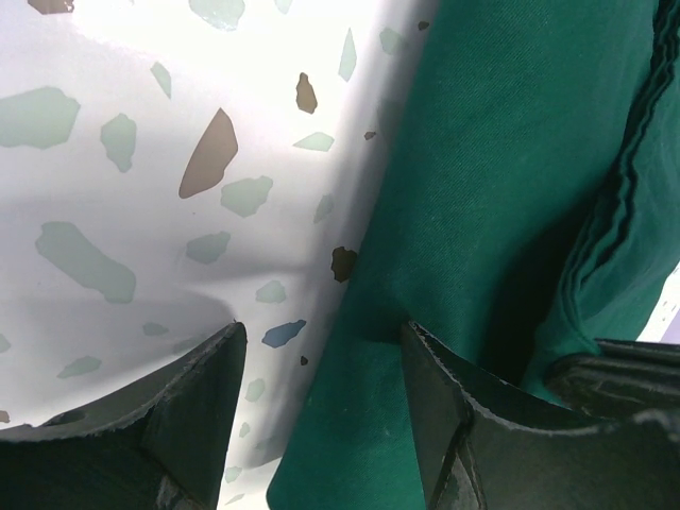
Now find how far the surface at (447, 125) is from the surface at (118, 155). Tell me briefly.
Somewhere around 9.7 cm.
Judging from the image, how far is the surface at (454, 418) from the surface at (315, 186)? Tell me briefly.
Roughly 9.3 cm.
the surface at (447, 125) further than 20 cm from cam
no
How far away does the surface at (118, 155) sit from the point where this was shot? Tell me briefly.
Maybe 10.7 cm.
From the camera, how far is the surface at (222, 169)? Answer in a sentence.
Its depth is about 12.5 cm.
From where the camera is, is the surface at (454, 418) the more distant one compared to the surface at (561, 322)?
no
